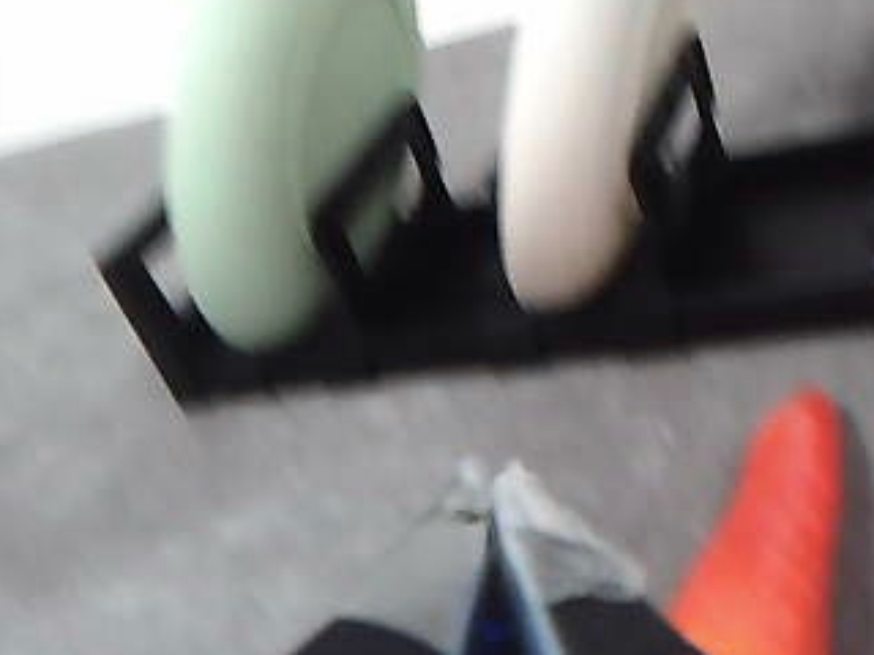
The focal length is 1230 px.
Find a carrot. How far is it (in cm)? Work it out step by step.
Location: (755, 599)
Edge pixels: (700, 554), (834, 561)
Size in the image = sqrt((834 - 700)^2 + (561 - 554)^2) = 134 px
Physical size: about 3.2 cm
Depth = focal length * physical size / size in the image = 1230 * 3.2 / 134 = 29.4 cm
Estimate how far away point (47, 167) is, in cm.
99.4
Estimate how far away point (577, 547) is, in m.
0.111
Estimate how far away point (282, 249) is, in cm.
46.1
